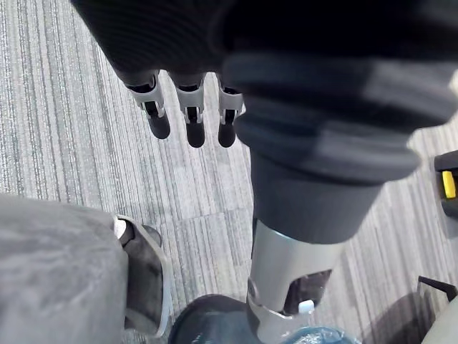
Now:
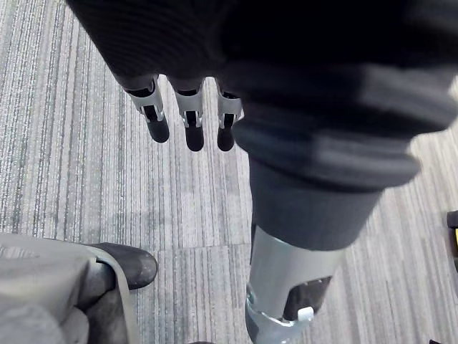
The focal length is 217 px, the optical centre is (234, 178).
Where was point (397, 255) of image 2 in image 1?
[386, 204]
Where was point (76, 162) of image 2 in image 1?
[68, 150]
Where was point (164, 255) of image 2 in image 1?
[166, 227]
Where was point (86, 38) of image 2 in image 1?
[52, 19]
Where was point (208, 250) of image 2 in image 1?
[206, 218]
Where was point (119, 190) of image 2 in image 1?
[114, 172]
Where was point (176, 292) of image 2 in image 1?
[181, 258]
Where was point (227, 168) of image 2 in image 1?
[215, 139]
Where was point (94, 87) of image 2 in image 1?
[70, 70]
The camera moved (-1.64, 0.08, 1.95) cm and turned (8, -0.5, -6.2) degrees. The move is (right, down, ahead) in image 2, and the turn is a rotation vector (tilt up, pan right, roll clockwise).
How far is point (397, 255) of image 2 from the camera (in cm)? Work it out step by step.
Match in image 1: (386, 204)
Lens distortion: small
Corrected for the turn = (386, 204) rotated by (-8, 0.5, 6.2) degrees = (388, 253)
Disparity in x = 388 - 397 = -9 px, too small to triangulate
Depth: about 72.3 cm
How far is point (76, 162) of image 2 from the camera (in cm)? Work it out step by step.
Match in image 1: (68, 150)
Lens distortion: small
Corrected for the turn = (68, 150) rotated by (-8, 0.5, 6.2) degrees = (76, 163)
Disparity in y = 163 - 162 = 1 px, too small to triangulate
Depth: about 36.6 cm
